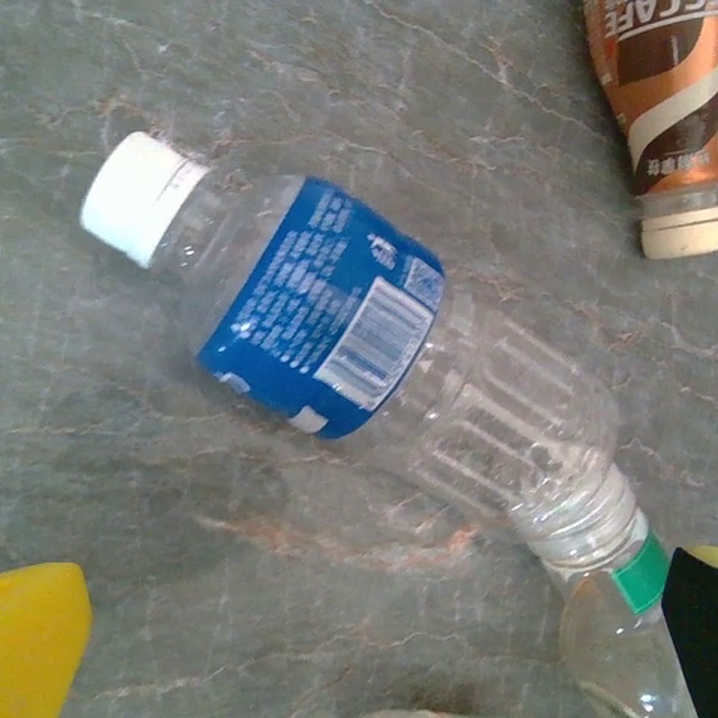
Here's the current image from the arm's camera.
What direction, left or right, puts the gripper in line with the blue-labelled bottle near (322, 313)? Tell me briefly. -> The blue-labelled bottle near (322, 313)? left.
Distance, please: fingertips to the ribbed white cap near (145, 180). Tell me briefly. -> 11 cm in a straight line.
Where does the brown bottle near (664, 53) sit laterally compared with the fingertips? Answer in a sentence. -> My estimate is 11 cm right.
What's the distance to the brown bottle near (664, 53) from the camera position? Tell me briefly. -> Somewhere near 23 cm.
